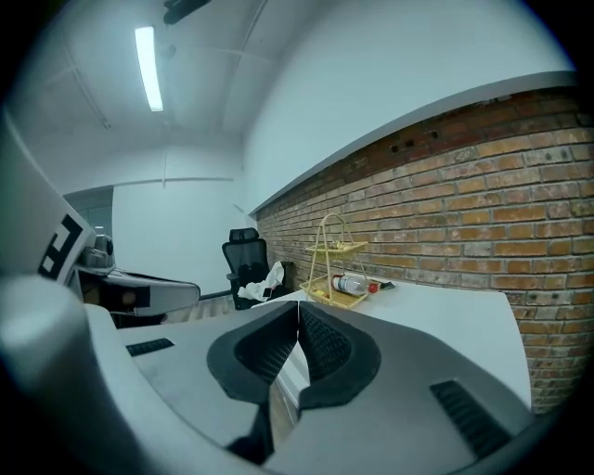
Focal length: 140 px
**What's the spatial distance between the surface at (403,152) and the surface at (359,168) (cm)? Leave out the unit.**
24

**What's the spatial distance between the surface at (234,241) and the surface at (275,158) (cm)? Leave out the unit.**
95

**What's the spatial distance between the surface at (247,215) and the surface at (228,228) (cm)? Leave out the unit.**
39

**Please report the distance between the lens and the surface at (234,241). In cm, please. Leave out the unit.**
144

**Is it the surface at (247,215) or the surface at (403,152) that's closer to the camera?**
surface at (403,152)

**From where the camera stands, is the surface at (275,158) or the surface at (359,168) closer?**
surface at (359,168)

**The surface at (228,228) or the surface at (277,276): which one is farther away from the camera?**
surface at (228,228)

